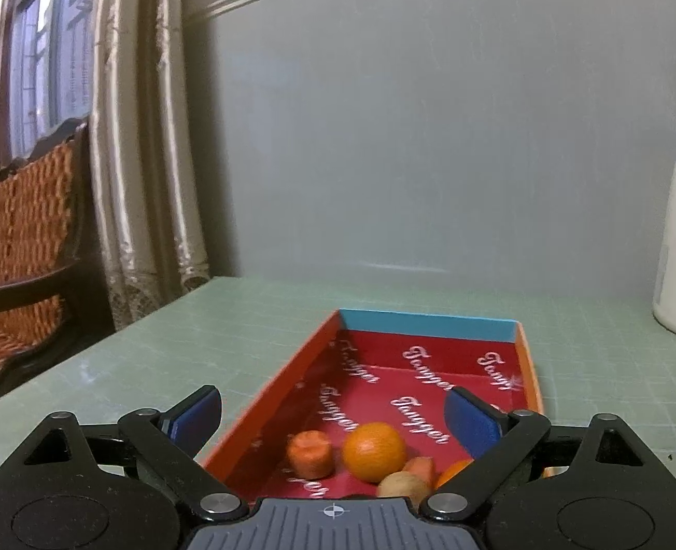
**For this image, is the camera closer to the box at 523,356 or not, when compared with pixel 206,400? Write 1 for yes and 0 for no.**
0

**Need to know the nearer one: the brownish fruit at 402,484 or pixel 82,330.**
The brownish fruit at 402,484.

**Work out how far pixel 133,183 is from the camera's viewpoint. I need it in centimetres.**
About 62.0 centimetres.

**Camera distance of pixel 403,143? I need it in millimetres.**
About 552 millimetres.

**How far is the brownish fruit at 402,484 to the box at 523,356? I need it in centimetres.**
About 14.9 centimetres.

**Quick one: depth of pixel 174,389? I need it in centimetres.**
About 33.6 centimetres.

